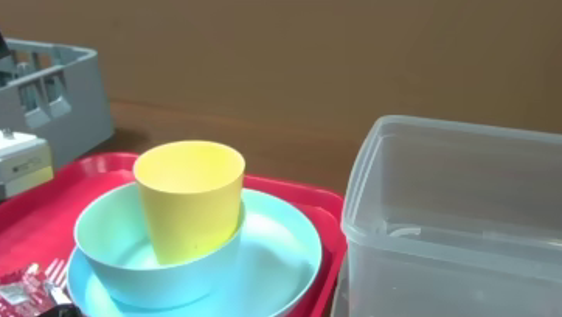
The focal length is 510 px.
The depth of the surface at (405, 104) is 604 millimeters.
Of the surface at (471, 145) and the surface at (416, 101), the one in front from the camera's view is the surface at (471, 145).
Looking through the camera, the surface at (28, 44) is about 626 millimeters away.
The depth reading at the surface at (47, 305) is 364 millimeters.
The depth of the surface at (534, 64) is 531 millimeters.
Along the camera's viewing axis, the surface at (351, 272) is 295 millimeters out.
